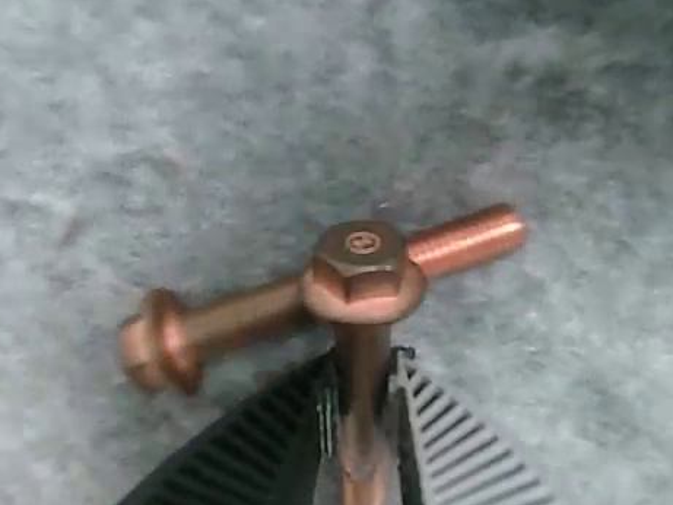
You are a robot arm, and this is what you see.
Distance of point (x=13, y=475) from the lens? In centimeters, please. 16 cm
Is the grey carpet at (x=608, y=78) less than 22 cm from the camera? Answer yes or no. yes
How much distance separates the camera from point (x=478, y=118)? In centimeters, please. 11 cm
